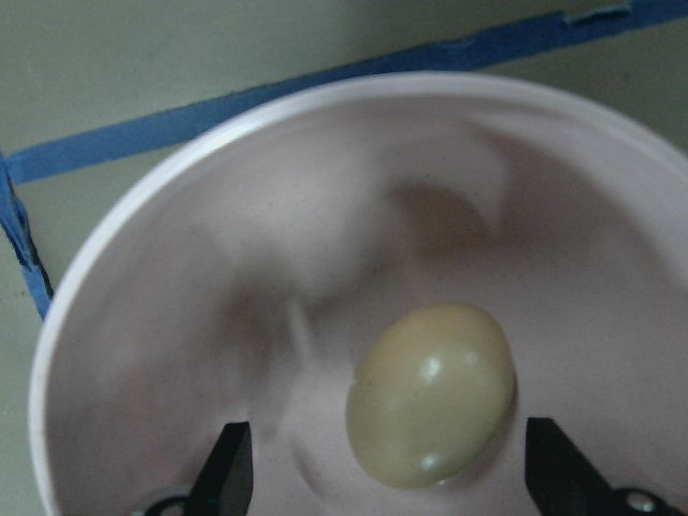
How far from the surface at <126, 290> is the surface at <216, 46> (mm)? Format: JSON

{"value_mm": 79}

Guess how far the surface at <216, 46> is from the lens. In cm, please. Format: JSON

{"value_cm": 14.2}

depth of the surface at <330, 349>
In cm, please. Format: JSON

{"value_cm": 16.2}

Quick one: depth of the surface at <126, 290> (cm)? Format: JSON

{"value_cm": 10.2}

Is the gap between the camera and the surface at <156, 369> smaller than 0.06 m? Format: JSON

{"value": false}

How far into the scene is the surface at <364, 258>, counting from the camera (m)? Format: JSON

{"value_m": 0.153}

